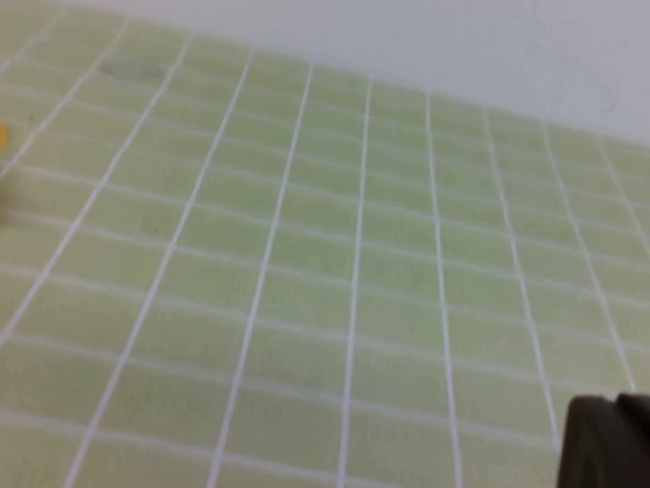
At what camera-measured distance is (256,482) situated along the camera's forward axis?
0.28 metres

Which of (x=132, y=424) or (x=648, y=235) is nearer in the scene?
(x=132, y=424)

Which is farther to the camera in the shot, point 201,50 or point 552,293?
point 201,50

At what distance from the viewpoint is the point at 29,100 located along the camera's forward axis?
1.444ft

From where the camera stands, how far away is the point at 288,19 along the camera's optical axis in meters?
0.56

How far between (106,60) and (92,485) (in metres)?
0.33

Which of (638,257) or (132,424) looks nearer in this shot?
(132,424)

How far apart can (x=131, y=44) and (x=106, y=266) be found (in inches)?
9.42

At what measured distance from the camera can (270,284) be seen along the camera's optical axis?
0.37 metres

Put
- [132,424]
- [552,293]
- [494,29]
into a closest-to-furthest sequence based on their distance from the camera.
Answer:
[132,424] → [552,293] → [494,29]

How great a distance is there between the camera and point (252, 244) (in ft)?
1.29

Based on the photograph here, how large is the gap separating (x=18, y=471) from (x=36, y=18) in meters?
0.37

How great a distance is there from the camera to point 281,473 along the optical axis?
0.935 feet

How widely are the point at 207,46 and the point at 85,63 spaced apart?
0.10 meters

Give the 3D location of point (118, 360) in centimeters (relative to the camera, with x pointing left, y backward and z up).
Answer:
(9.0, -31.0, -5.1)

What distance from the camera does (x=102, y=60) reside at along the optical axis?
500 mm

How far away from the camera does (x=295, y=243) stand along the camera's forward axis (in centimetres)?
40.3

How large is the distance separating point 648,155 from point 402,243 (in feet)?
1.00

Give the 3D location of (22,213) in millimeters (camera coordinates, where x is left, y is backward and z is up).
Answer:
(153, -365, 16)

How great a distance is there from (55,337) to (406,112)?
13.38 inches

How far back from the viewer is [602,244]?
1.584 feet

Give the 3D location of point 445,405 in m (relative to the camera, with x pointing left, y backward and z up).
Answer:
(-0.057, -0.333, -0.077)

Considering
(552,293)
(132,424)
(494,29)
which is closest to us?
(132,424)
